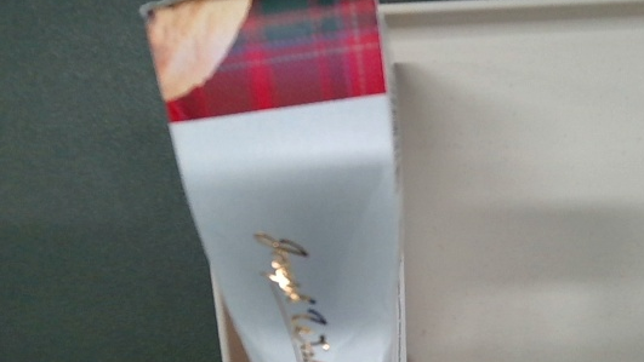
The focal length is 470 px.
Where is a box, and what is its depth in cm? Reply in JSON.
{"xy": [291, 190], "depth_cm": 8.5}
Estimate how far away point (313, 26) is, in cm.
8.0
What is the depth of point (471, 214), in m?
0.182
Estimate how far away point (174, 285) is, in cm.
18.6
